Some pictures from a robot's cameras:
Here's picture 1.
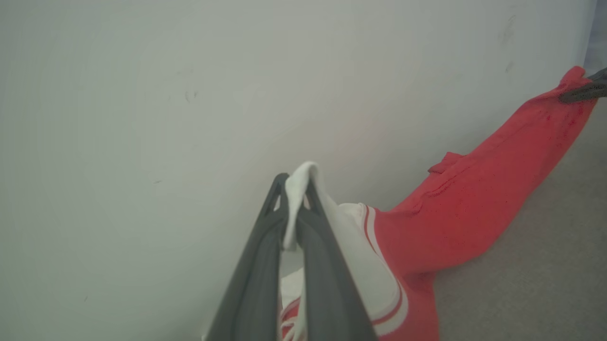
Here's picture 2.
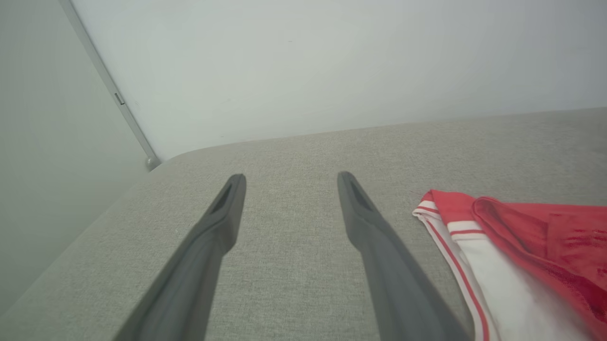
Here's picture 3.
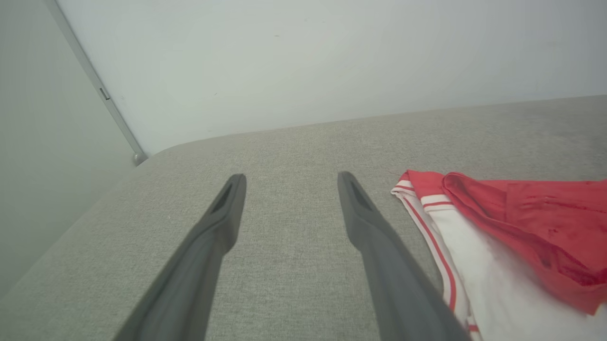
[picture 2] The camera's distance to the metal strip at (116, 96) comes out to 71 cm.
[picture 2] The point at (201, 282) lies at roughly 7 cm from the camera.
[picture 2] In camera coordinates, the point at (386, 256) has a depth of 7 cm.
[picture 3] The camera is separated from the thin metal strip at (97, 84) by 68 cm.
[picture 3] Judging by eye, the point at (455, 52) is 56 cm from the camera.
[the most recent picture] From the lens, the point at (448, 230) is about 19 cm away.
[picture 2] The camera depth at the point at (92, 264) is 27 cm.
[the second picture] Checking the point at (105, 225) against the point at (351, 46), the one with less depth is the point at (105, 225).
